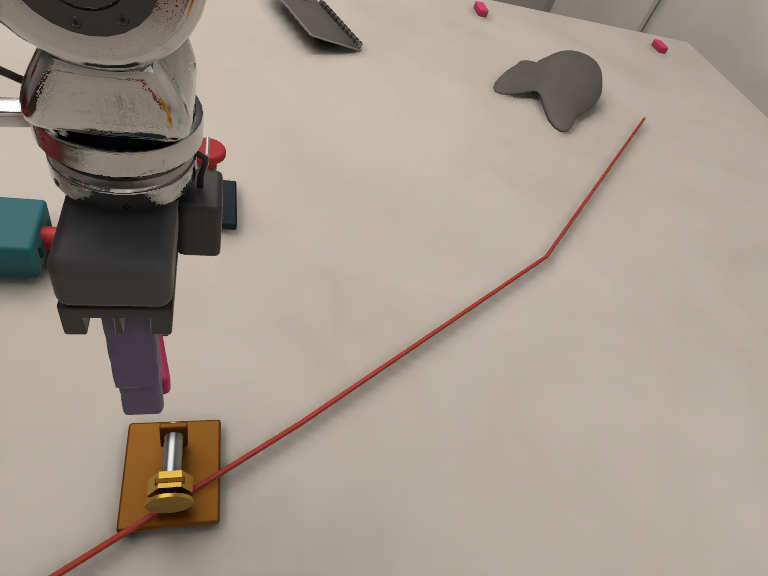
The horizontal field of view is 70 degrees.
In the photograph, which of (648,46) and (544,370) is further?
(648,46)

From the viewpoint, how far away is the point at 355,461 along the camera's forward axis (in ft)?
1.852

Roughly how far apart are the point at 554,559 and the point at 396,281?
1.230ft

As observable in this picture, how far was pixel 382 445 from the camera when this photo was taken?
0.584 metres

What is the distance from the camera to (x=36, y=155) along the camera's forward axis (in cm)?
72.7

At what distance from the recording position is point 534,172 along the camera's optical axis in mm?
1022

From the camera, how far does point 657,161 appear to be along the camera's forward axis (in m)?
1.180

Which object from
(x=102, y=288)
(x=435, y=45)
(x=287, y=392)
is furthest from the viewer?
(x=435, y=45)

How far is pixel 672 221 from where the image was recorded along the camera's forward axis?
40.74 inches

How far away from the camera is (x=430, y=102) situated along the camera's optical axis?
1.093 m

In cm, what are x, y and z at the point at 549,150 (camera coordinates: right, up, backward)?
(32.8, 27.2, -109.0)

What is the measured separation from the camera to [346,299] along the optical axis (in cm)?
70.3

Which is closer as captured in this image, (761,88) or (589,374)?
(589,374)

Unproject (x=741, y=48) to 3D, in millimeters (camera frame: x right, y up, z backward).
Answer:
(1166, 781, -1796)

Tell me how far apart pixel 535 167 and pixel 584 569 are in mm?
706

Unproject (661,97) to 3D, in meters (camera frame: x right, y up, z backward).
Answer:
(0.717, 0.492, -1.423)

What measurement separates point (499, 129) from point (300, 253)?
22.17 inches

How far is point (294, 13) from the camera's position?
110.7cm

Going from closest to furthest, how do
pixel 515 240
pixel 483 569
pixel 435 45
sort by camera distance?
pixel 483 569
pixel 515 240
pixel 435 45

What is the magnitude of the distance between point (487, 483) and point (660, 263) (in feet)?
1.835

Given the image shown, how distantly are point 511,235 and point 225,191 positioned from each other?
441 mm

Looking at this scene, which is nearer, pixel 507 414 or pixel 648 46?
pixel 507 414

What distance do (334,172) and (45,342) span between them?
47.0cm
